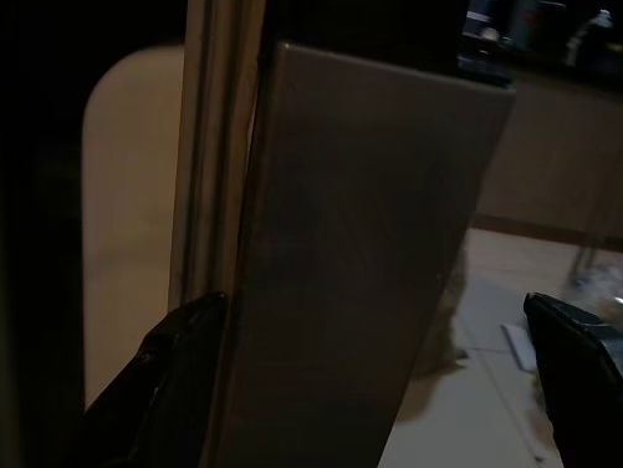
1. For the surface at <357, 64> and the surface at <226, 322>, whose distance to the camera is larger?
The surface at <226, 322>
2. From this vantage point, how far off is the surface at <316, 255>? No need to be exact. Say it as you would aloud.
Eleven centimetres
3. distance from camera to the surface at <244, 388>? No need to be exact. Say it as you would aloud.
Thirteen centimetres
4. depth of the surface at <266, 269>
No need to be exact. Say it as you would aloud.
Eleven centimetres
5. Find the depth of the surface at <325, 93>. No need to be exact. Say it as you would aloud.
Nine centimetres
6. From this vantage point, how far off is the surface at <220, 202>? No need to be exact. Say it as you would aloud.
Eleven centimetres
